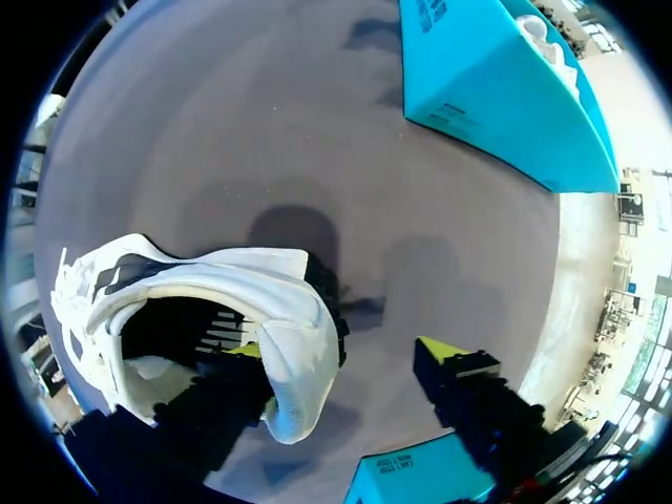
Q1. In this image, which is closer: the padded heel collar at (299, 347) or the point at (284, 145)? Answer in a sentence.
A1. Comparing the padded heel collar at (299, 347) with the point at (284, 145), the nearer to the camera is the padded heel collar at (299, 347).

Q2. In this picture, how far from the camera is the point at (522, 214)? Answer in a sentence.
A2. The estimated depth of the point at (522, 214) from the camera is 8.7 inches.

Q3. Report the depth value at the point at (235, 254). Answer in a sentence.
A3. The image puts the point at (235, 254) at a depth of 5.6 inches.

